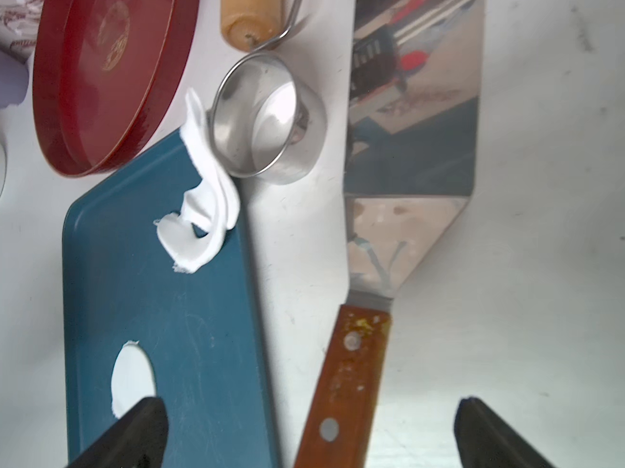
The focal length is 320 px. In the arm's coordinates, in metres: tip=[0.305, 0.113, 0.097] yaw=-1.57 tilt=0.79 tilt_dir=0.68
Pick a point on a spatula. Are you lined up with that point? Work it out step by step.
Spatula: at (362, 325)
Spot straight below the gripper: (355, 384)
Offset right in the picture ≈ -0.002 m
Offset up in the picture ≈ 0.018 m
Picture right, in the arm's axes = (cos(yaw), sin(yaw)) = (cos(-1.57), sin(-1.57)) = (0.001, -1.000)
Picture up, in the arm's axes = (-sin(yaw), cos(yaw)) = (1.000, 0.001)
Move = offset right × picture right + offset up × picture up = -0.002 × (0.001, -1.000) + 0.018 × (1.000, 0.001) = (0.018, 0.002) m
Target = tip + move = (0.305, 0.113) + (0.018, 0.002) = (0.323, 0.115) m
Distance to move = √(0.018² + 0.002²) = 0.018 m
Lined up (within 0.02 m)? 0.018 < 0.02, so yes
